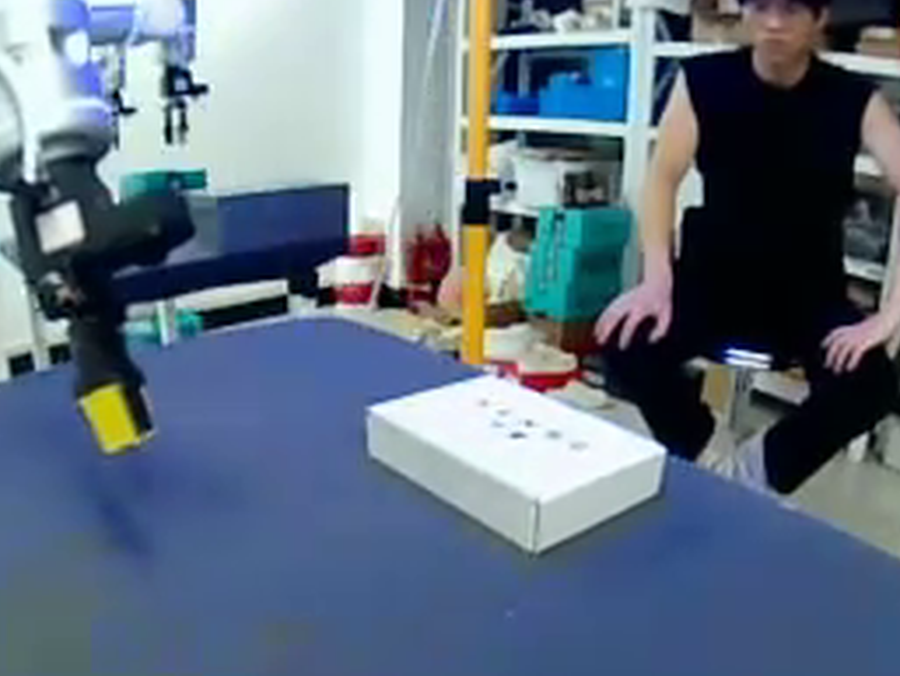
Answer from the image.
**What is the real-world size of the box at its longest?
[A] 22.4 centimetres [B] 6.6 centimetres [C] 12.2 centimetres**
[A] 22.4 centimetres

